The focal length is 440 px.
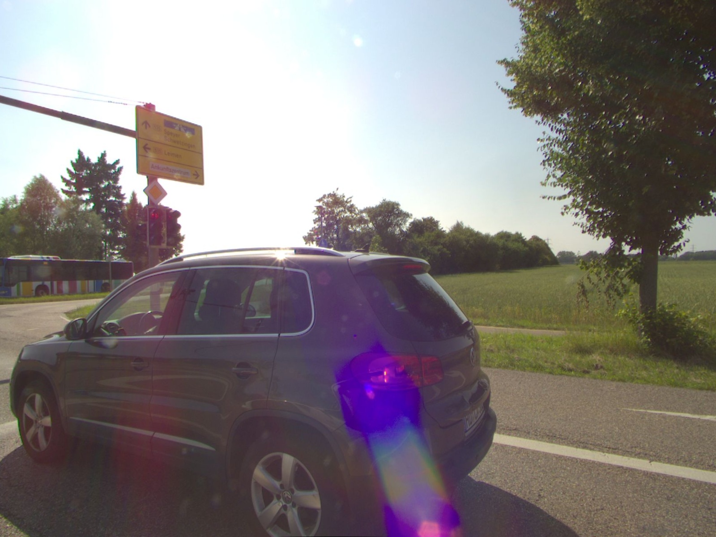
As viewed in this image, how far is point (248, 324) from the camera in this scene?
2659 mm

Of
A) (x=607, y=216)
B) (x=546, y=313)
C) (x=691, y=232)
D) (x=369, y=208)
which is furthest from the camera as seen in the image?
(x=369, y=208)

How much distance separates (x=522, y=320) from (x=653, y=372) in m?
6.61

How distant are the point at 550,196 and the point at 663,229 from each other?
84.9 inches

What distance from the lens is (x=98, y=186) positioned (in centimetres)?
6041

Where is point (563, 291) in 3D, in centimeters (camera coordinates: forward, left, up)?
(2237, -1009, -108)

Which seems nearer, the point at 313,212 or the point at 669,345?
the point at 669,345

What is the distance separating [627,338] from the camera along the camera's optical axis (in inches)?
337

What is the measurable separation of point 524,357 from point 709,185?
385 centimetres

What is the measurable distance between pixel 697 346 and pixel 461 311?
24.9 feet

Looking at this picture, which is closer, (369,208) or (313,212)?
(369,208)

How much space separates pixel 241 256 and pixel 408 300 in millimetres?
1169

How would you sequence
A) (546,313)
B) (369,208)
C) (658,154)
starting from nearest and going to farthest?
1. (658,154)
2. (546,313)
3. (369,208)

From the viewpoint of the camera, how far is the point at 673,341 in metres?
7.92

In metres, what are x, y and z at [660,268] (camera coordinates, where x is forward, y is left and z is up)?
(8.48, -5.56, 0.00)

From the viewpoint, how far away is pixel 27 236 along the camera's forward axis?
40.1 m

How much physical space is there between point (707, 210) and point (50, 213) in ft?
166

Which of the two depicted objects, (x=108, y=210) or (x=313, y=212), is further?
(x=313, y=212)

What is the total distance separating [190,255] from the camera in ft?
10.2

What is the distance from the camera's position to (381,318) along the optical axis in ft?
7.72

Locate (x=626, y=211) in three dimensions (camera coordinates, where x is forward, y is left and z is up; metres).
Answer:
(8.32, -4.84, 0.99)

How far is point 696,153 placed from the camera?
8170 mm

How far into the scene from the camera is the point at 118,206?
61940 mm
